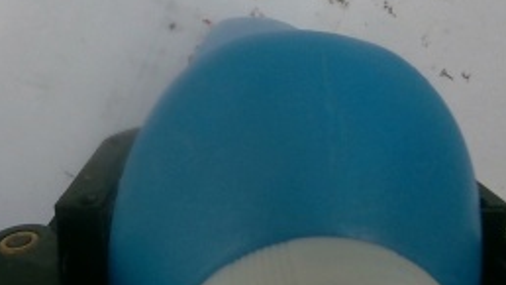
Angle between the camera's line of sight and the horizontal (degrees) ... 73
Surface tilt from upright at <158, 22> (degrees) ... 90
